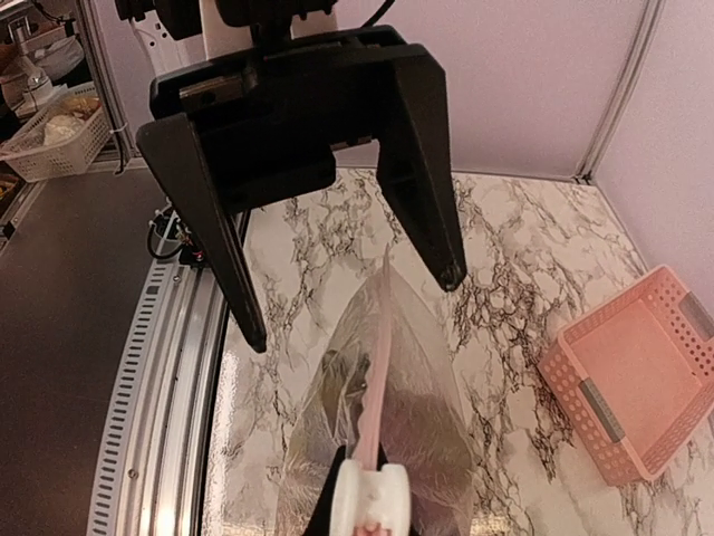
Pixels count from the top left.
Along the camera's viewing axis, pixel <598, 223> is 63.1 centimeters out.
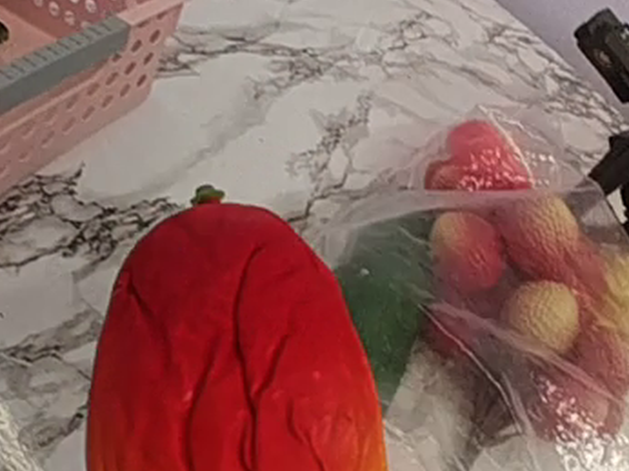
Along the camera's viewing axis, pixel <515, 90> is 55.7 centimeters out.
